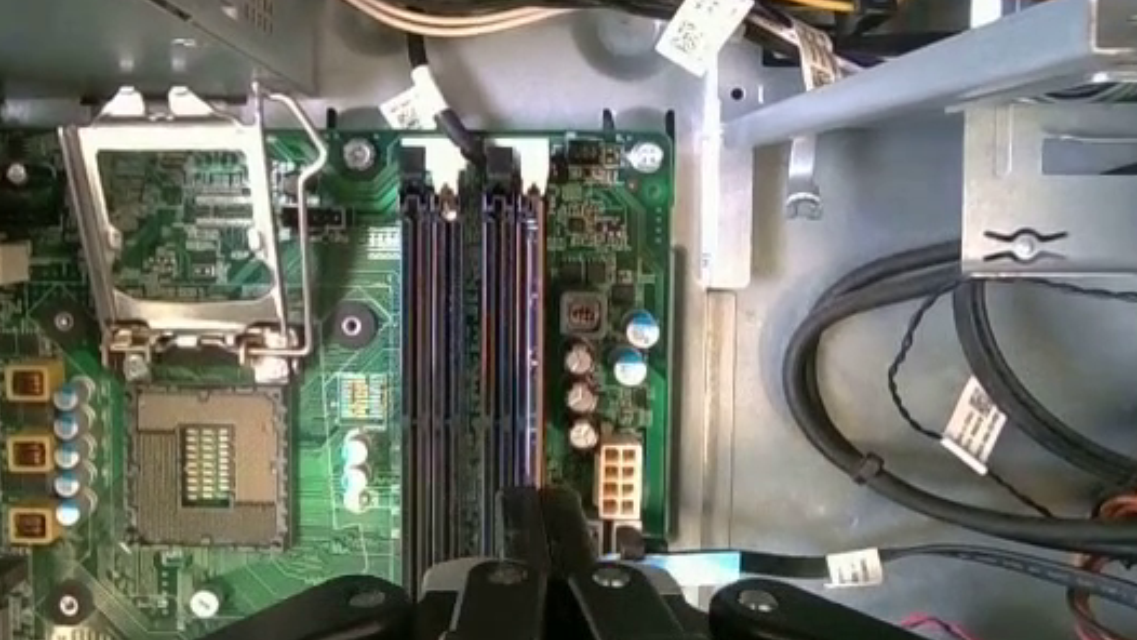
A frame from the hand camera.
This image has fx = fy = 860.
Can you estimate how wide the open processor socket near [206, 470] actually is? Approximately 0.038 meters
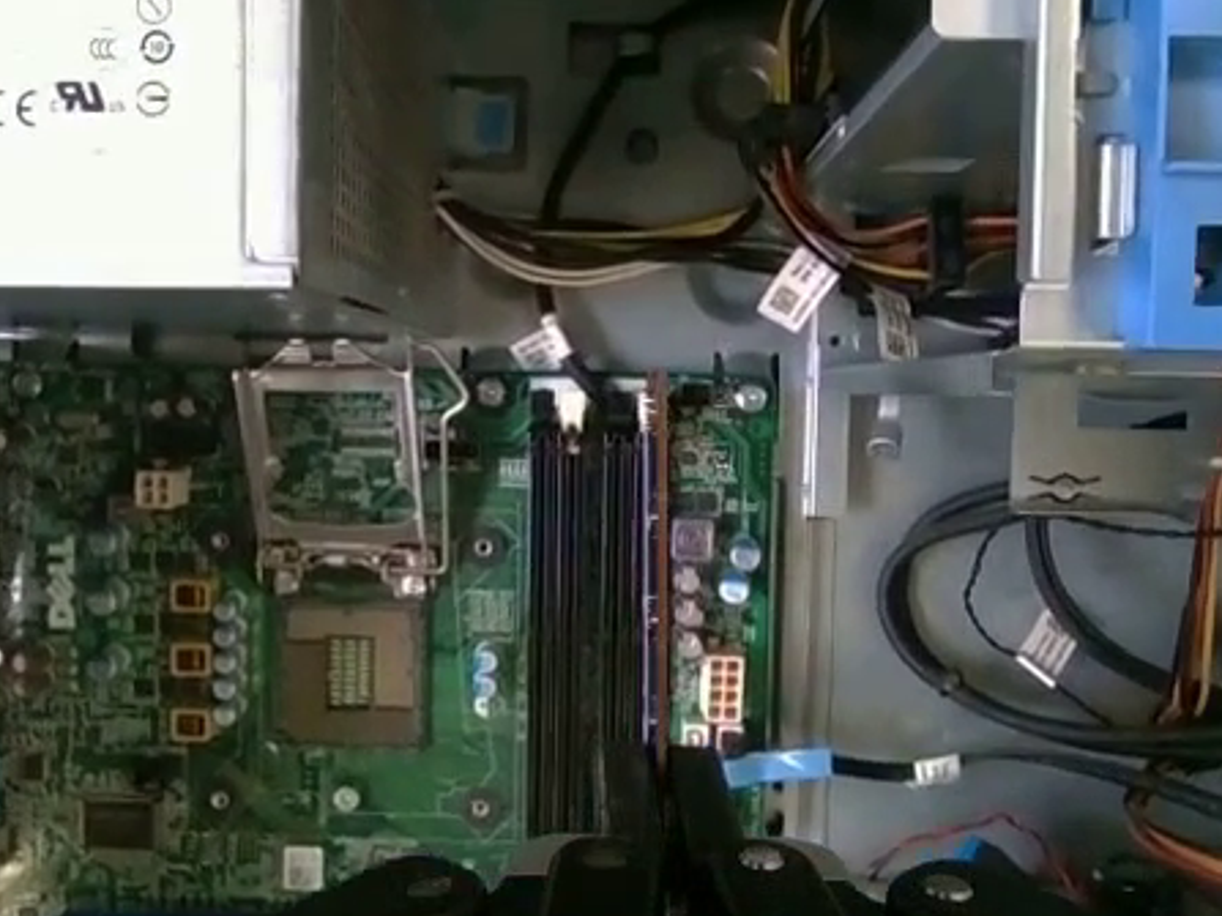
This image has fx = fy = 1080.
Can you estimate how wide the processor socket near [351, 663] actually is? Approximately 0.041 meters
